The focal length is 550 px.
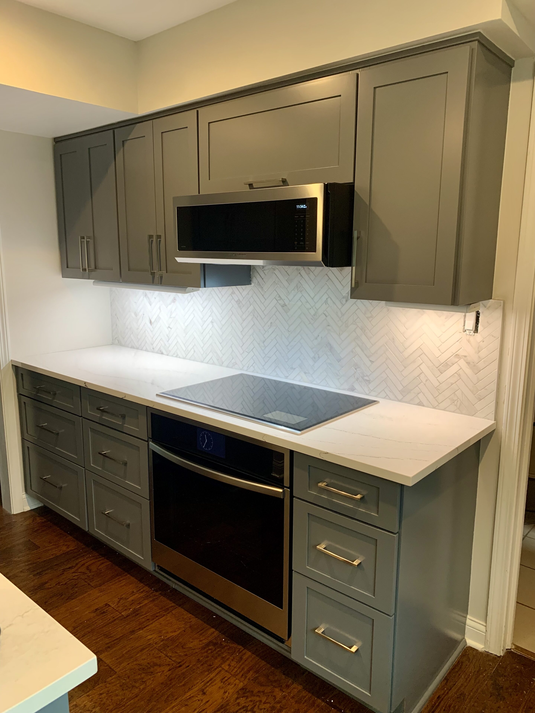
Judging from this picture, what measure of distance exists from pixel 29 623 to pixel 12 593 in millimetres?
111

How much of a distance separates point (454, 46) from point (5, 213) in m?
2.43

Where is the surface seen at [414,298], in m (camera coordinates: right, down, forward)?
(0.50, -0.20, 1.84)

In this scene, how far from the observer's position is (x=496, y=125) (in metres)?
1.82

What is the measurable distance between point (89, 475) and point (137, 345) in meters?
0.94

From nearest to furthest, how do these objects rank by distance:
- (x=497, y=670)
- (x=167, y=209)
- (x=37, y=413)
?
1. (x=497, y=670)
2. (x=167, y=209)
3. (x=37, y=413)

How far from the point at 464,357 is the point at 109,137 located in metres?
2.06

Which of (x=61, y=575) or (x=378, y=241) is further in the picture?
(x=61, y=575)

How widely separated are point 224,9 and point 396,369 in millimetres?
1613

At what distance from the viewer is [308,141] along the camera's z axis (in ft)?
6.55

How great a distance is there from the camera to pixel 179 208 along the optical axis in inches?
91.4

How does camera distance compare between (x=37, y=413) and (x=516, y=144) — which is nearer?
(x=516, y=144)

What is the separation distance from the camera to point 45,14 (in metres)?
2.25

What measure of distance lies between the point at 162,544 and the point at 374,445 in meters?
1.17

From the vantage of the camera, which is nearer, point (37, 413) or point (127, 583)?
point (127, 583)

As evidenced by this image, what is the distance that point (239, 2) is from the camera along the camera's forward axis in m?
2.12

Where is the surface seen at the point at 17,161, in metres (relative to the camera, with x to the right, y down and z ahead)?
(-1.38, -1.08, 3.02)

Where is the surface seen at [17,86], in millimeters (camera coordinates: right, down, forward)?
(-1014, -1093, 2209)

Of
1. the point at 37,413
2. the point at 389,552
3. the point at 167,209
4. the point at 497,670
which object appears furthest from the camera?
the point at 37,413

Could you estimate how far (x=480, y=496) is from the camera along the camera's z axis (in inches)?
83.6

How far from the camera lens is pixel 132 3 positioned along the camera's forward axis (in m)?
2.18

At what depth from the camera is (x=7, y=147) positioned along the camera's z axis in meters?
2.97

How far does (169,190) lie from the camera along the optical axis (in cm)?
255
